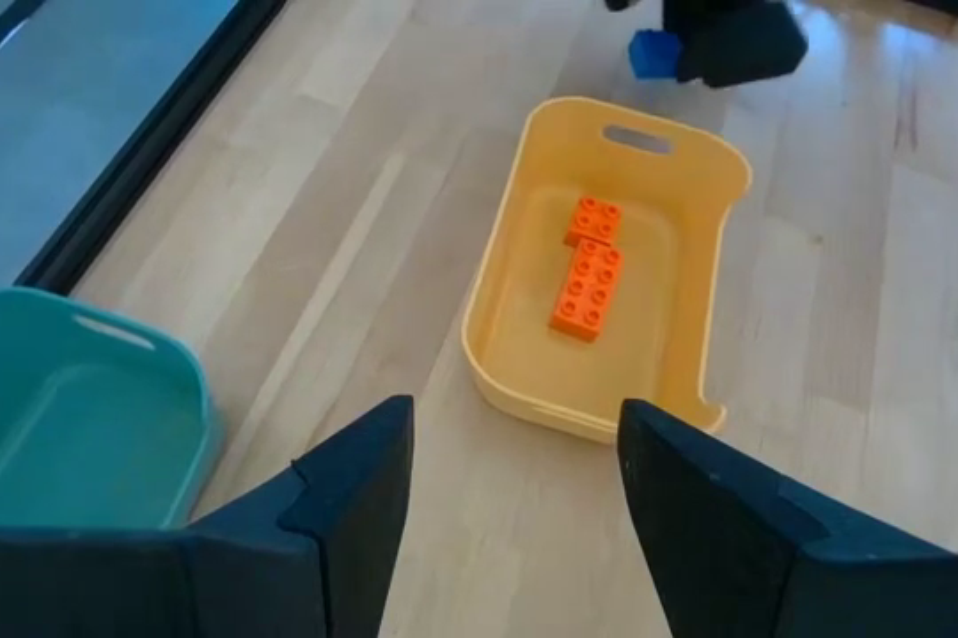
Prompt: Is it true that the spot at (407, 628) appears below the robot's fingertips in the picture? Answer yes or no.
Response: Yes.

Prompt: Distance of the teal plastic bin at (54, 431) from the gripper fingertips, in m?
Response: About 0.348 meters.

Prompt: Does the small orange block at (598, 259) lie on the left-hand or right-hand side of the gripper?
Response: Right.

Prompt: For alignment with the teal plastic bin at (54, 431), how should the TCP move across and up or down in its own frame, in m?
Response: Left: 0.255 meters, then down: 0.122 meters.

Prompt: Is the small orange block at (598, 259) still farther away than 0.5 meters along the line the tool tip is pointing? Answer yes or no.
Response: No.

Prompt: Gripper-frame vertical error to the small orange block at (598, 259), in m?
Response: Down: 0.038 meters.

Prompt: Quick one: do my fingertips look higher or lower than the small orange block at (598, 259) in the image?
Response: Lower.

